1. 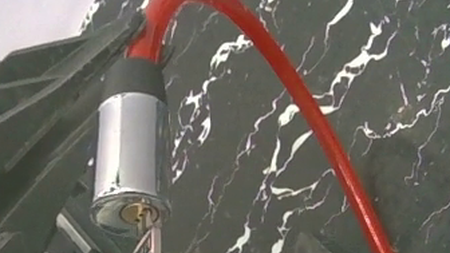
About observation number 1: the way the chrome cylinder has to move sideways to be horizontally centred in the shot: right.
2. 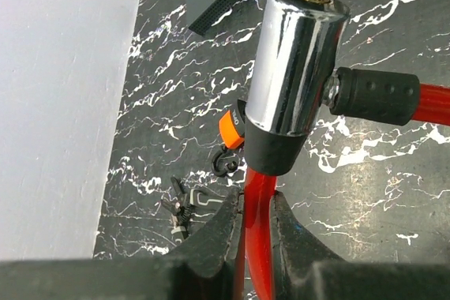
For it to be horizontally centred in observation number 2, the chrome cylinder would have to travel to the left.
